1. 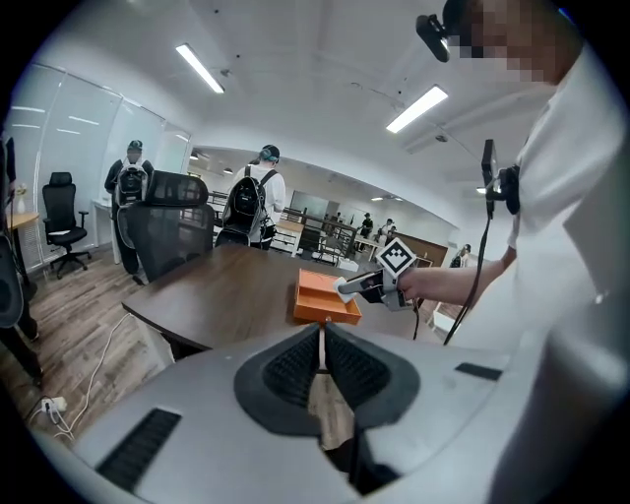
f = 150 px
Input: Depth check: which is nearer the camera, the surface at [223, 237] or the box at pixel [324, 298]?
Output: The box at pixel [324, 298]
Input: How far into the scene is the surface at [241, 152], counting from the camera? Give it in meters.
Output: Roughly 3.01 m
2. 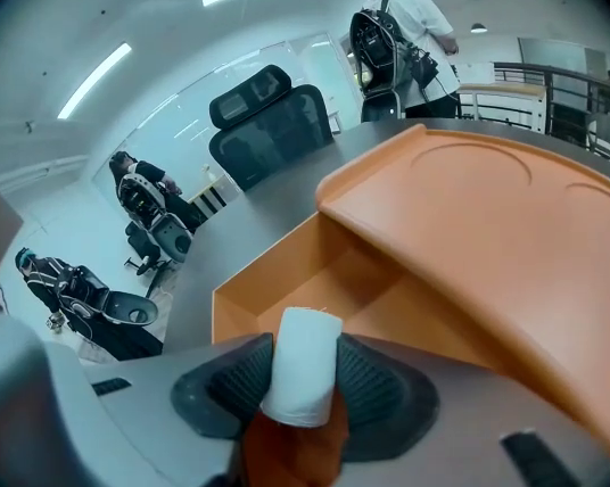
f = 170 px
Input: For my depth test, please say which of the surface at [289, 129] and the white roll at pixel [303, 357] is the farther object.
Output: The surface at [289, 129]
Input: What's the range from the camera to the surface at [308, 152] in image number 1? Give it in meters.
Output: Roughly 3.01 m
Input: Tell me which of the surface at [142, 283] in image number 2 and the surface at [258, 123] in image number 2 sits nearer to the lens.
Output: The surface at [258, 123] in image number 2
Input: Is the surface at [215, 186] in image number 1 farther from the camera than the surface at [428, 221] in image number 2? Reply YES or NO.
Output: YES
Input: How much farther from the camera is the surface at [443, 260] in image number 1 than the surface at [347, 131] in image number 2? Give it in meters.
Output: 3.67 m
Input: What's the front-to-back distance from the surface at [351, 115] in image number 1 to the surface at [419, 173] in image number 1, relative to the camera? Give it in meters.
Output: Roughly 0.72 m
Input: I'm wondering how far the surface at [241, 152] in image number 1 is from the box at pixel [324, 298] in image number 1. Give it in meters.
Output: Roughly 4.03 m
